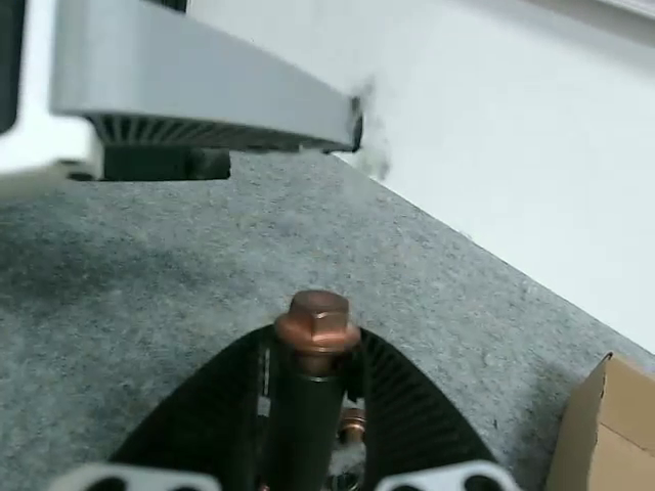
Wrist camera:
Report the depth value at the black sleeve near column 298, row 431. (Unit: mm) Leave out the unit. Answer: 121
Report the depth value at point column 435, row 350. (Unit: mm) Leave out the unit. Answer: 340
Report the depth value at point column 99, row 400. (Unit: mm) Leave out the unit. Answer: 229
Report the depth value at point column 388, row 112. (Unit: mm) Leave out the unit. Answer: 535
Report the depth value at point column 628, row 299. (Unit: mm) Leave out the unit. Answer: 433
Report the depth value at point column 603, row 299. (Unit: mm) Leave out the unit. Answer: 448
